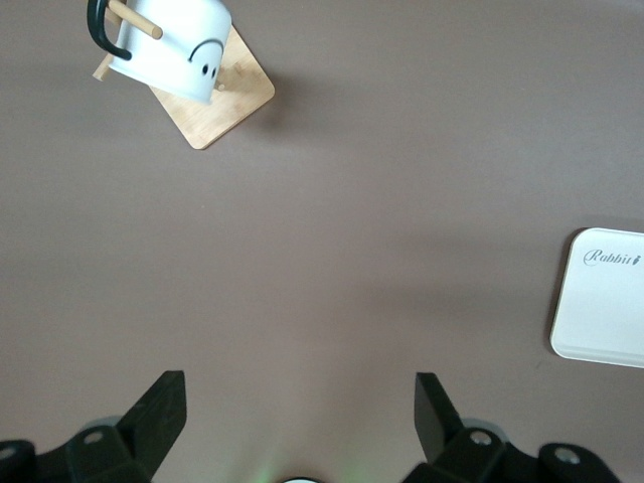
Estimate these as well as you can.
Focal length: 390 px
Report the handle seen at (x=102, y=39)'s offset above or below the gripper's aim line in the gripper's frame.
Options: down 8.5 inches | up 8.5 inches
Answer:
up 8.5 inches
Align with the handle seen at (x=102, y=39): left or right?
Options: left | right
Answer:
left
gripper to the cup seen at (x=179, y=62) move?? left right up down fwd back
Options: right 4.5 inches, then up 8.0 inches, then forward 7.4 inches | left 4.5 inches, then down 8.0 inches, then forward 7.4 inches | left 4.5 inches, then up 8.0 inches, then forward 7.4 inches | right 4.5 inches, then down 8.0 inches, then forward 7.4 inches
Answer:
left 4.5 inches, then up 8.0 inches, then forward 7.4 inches
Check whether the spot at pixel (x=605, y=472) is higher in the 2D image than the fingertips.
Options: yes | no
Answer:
no
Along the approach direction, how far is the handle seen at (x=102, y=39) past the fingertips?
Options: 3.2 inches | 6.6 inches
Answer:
6.6 inches
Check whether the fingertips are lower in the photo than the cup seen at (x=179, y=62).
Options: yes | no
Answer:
yes
